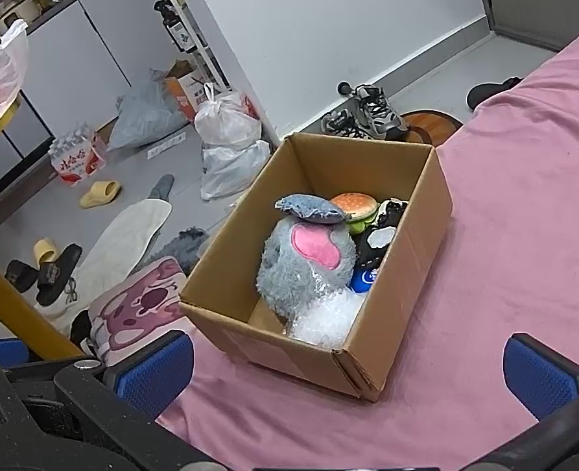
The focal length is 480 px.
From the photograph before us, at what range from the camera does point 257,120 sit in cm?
143.1

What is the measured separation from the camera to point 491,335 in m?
0.338

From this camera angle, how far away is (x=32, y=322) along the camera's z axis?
0.848m

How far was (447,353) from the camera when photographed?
348 mm

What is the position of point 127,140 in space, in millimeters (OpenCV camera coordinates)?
(-700, -397, 1970)

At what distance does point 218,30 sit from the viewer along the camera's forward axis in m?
1.232

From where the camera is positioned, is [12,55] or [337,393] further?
[12,55]

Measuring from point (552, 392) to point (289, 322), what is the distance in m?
0.304

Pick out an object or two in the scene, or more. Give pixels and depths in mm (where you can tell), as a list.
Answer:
- plush (303, 268): 374 mm
- burger toy (356, 202)
- box (399, 258): 332 mm

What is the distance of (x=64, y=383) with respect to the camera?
0.269 ft

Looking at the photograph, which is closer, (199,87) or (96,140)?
(199,87)

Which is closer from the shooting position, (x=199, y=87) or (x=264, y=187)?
(x=264, y=187)

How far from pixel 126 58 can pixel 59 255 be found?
1.060 m

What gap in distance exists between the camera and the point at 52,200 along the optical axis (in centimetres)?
215.5

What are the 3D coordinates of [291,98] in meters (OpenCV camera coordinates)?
(0.001, -0.403, 1.394)

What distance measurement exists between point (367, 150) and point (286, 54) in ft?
3.299

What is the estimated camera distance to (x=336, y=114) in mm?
1275

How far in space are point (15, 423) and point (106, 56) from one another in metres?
2.395
